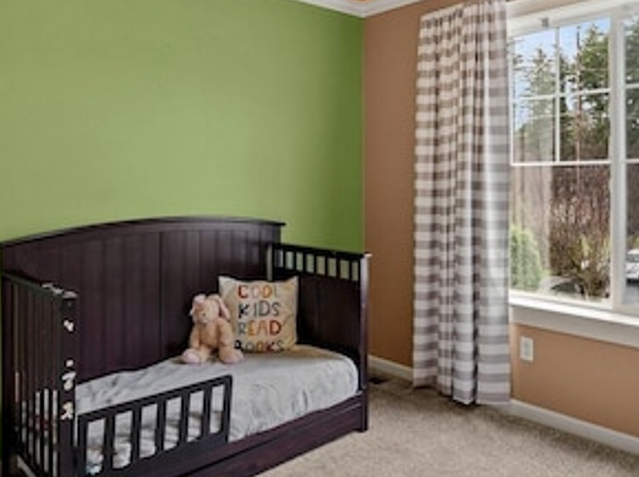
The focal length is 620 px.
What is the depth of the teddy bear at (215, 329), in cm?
293.2
